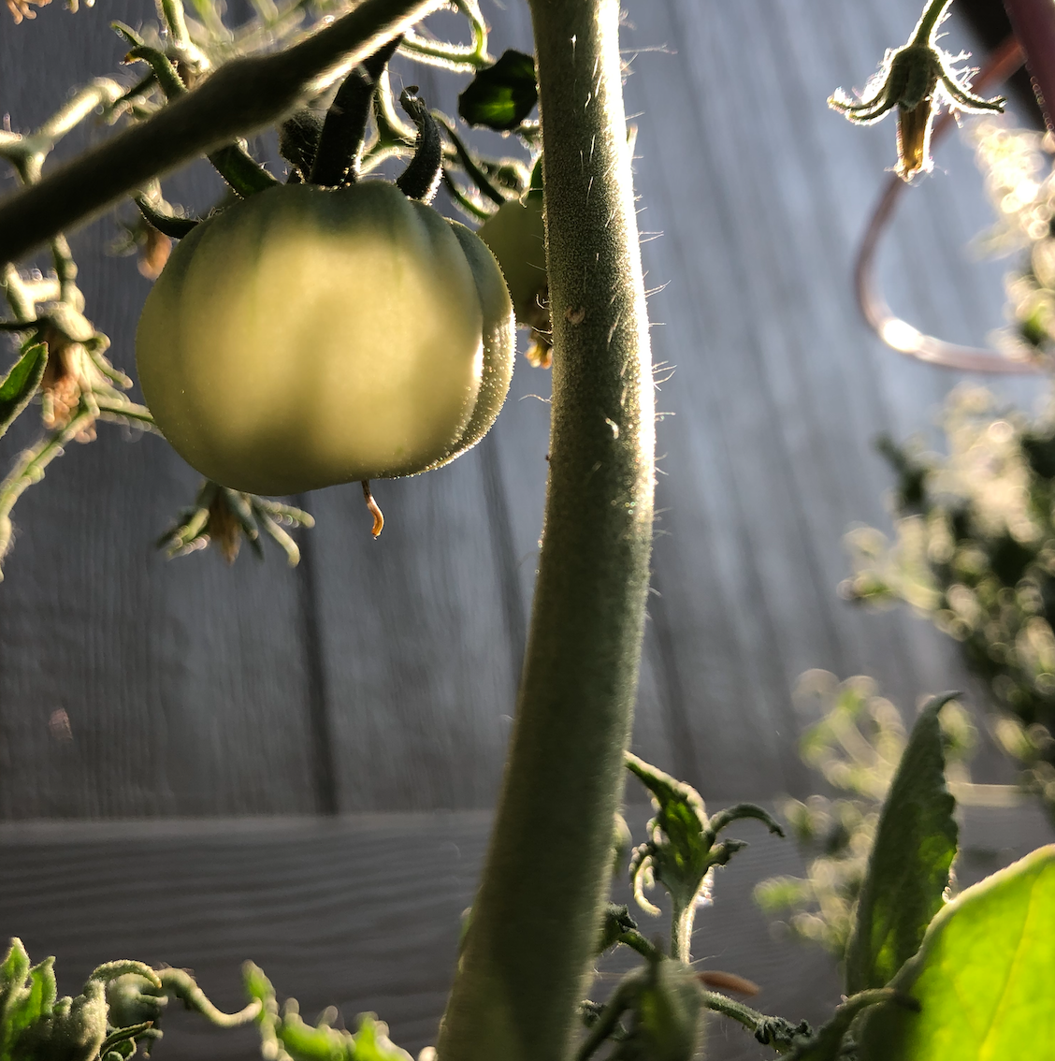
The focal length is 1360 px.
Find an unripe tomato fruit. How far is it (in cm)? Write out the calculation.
Location: (326, 341)
Edge pixels: (139, 363), (511, 315)
Span in pixels = sqrt((511 - 139)^2 + (363 - 315)^2) = 375 px
True span ≈ 4.4 cm
Distance from the camera = focal length * true span / span in pixels = 1360 * 4.4 / 375 = 16.0 cm
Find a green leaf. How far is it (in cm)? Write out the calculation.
Location: (905, 861)
Edge pixels: (874, 986), (946, 693)
Span in pixels = sqrt((946 - 874)^2 + (986 - 693)^2) = 302 px
True span ≈ 3.6 cm
Distance from the camera = focal length * true span / span in pixels = 1360 * 3.6 / 302 = 16.2 cm
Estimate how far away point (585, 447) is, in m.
0.139
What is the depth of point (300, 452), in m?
0.163
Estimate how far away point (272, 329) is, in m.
0.158
